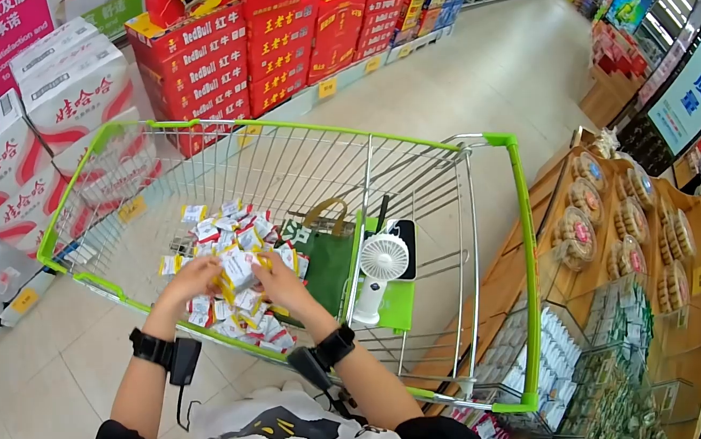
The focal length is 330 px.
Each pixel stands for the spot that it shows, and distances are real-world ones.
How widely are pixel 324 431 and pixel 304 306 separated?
0.536 feet

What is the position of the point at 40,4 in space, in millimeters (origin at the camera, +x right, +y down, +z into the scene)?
(-1688, -1374, 946)

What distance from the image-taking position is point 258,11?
1.031 metres

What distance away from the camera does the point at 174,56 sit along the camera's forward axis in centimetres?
91.8

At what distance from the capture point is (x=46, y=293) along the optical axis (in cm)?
98.4

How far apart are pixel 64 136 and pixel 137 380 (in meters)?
0.935

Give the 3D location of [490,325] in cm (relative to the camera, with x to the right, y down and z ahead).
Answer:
(47.8, 33.0, 97.5)

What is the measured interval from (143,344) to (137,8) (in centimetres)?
236.9

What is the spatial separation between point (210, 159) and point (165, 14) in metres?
0.976

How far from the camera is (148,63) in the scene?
91.2 cm

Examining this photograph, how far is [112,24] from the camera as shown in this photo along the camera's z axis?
1.518 m

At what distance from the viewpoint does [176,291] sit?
0.399 m

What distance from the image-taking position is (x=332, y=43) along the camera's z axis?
5.178ft

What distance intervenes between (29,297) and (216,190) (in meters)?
1.168

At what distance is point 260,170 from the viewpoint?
5.667 feet

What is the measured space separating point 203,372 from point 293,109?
4.548 ft

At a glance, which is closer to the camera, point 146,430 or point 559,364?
point 146,430

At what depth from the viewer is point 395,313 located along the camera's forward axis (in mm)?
675

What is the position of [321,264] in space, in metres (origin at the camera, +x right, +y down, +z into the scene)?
(-0.084, 0.130, 0.956)
